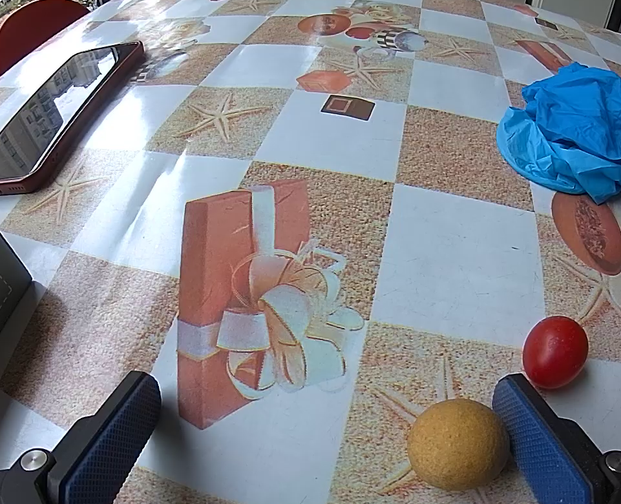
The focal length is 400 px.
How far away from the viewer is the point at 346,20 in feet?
0.946

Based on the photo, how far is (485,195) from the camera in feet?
0.529

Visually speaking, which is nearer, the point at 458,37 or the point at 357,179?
the point at 357,179

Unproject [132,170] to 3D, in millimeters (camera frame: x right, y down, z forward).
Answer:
(-87, -40, 178)

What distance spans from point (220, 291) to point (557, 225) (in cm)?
14.3

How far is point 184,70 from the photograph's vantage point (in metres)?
0.241

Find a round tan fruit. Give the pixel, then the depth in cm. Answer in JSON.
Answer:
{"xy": [457, 444], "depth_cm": 8.5}

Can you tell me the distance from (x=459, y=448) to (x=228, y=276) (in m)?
0.094

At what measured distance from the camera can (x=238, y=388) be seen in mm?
114

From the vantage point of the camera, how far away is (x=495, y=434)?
0.087 meters

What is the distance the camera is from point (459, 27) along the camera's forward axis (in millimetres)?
290

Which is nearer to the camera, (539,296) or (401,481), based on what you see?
(401,481)

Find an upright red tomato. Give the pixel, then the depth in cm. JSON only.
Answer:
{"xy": [554, 352], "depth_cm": 9.9}

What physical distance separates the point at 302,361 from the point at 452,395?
0.156 ft

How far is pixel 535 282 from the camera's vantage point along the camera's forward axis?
0.134 m

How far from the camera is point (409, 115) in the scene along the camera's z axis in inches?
7.81

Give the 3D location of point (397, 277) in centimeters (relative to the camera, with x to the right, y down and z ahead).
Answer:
(3.0, 0.9, 13.7)

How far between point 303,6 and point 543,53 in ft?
0.717

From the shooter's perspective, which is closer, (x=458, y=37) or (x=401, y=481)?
(x=401, y=481)
